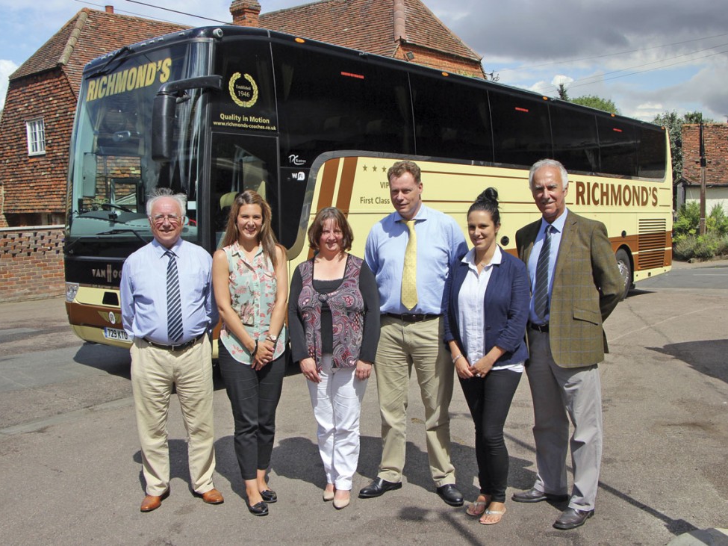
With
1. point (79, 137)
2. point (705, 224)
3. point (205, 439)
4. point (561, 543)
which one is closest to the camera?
point (561, 543)

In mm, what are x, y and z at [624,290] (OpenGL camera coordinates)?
(1442, -99, -3949)

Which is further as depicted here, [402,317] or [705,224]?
[705,224]

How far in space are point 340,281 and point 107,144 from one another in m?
4.95

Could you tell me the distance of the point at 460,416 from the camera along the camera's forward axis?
6.37 m

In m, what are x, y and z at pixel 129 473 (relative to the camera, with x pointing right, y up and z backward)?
(-1.65, -1.41, -5.04)

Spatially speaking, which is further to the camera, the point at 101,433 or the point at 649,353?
the point at 649,353

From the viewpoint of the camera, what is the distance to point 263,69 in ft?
25.7

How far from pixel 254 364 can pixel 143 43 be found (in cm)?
502

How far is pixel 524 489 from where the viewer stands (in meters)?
4.54

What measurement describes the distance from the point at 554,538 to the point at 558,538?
20 mm

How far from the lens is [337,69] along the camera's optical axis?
8.71 metres

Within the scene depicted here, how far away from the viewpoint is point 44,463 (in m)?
5.30

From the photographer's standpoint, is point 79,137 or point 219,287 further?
point 79,137

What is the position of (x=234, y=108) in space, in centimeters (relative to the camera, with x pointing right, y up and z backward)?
(-136, 172, -752)

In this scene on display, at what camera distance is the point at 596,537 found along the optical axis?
3.85 m

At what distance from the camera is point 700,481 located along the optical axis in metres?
4.62

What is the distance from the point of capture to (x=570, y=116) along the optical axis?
525 inches

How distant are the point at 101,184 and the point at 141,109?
971mm

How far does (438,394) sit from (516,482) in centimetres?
87

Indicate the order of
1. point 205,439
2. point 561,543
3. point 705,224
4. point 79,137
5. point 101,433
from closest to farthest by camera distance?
point 561,543
point 205,439
point 101,433
point 79,137
point 705,224

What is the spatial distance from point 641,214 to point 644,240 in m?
0.57

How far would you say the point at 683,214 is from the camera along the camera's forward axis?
1329 inches
